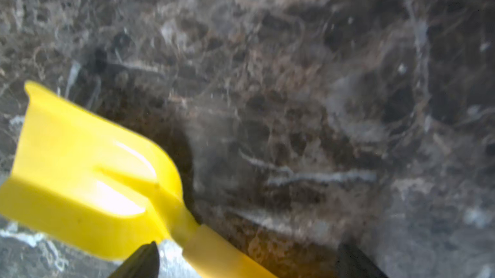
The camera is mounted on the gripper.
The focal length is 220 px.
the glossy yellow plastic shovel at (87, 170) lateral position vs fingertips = left 8.3 cm
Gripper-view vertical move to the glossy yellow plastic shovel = up
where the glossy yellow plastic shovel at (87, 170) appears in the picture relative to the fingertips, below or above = above
